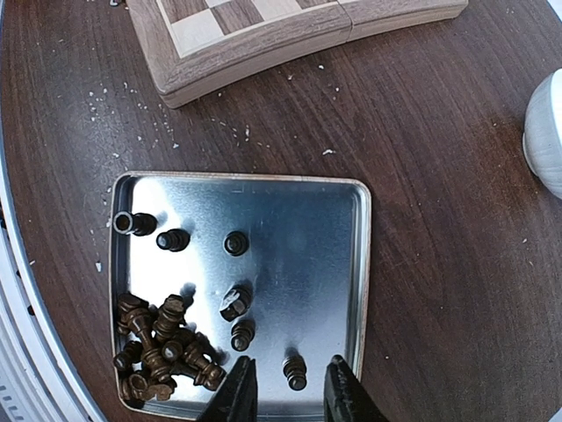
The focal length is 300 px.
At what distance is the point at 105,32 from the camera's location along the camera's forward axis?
7.65 inches

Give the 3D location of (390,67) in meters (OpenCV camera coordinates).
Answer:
(0.083, -0.112, 0.208)

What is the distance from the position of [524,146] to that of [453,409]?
244mm

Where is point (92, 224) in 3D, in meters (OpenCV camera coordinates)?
(-0.137, 0.011, 0.182)

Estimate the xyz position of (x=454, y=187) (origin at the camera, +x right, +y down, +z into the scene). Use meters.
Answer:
(0.130, -0.016, 0.203)

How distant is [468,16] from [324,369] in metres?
0.35

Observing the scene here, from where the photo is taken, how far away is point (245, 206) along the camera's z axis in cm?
19.0

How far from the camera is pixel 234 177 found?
17.8cm

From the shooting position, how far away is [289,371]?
0.17 metres

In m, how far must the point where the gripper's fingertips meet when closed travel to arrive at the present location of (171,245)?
0.10

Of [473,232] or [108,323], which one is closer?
[108,323]

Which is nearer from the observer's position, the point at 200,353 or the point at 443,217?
the point at 200,353

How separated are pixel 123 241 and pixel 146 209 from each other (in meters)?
0.03

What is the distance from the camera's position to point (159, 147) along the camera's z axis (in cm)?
19.0

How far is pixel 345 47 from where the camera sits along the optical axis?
20.7cm

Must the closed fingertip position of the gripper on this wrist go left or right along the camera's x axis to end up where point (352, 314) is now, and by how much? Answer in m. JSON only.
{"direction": "right", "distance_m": 0.043}

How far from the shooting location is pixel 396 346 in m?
0.19

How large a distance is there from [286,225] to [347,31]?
0.15m

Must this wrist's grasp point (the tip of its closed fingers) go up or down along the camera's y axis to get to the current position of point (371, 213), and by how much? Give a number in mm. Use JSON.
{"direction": "up", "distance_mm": 52}

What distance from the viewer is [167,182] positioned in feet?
0.61

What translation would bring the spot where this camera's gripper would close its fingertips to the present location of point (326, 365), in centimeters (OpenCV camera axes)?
(2.6, 5.3, 9.2)

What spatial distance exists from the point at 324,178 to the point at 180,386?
17.3 centimetres

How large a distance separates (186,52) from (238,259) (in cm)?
14.1

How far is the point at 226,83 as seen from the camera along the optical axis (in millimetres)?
192

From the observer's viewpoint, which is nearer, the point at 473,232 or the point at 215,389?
the point at 215,389
